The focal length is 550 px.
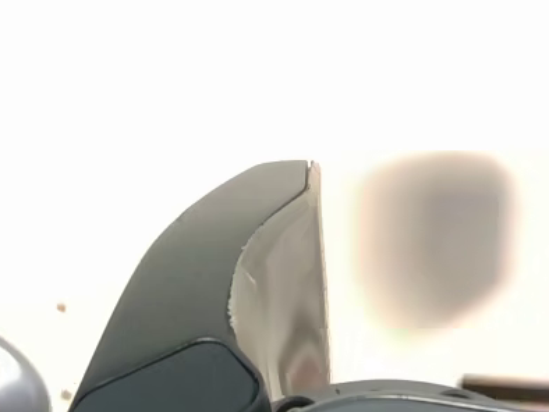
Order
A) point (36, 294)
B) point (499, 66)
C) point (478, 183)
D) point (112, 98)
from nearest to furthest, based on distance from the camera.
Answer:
point (499, 66) → point (478, 183) → point (112, 98) → point (36, 294)

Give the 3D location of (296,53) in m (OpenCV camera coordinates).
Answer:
(0.010, -0.069, 0.249)

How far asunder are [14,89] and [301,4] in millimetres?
152

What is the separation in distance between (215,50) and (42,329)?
204 millimetres

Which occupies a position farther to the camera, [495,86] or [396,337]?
[396,337]

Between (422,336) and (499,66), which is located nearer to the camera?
(499,66)

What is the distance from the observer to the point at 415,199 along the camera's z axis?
26.3 centimetres

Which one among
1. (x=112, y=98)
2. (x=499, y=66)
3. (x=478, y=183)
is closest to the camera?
(x=499, y=66)

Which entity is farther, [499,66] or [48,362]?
[48,362]

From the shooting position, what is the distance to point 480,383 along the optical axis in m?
0.293

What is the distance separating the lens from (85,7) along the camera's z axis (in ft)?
0.856

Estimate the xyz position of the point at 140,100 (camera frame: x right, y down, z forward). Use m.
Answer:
(-0.065, -0.051, 0.273)

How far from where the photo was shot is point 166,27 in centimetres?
25.7

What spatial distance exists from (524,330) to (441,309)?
4.5 cm

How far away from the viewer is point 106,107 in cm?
27.8

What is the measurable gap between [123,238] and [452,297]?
7.08 inches

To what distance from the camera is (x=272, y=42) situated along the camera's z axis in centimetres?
24.9

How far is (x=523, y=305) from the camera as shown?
27.1 cm

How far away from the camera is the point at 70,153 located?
292mm

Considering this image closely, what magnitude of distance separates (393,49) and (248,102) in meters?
0.072

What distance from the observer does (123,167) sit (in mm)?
288

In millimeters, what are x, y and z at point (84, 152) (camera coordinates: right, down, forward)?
(-98, -28, 290)

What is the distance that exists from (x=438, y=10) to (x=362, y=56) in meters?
0.037
